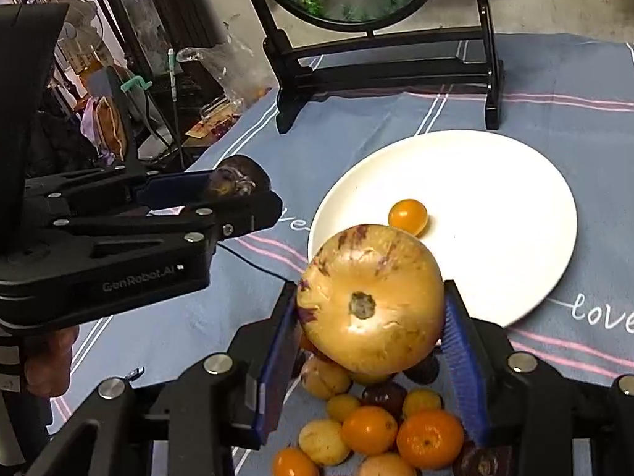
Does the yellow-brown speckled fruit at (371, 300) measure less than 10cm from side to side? yes
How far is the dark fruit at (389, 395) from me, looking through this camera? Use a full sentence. The camera is separated from the dark fruit at (389, 395) by 25.5cm.
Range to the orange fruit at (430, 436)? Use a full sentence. In this image, the depth of the orange fruit at (430, 436) is roughly 20.7cm.
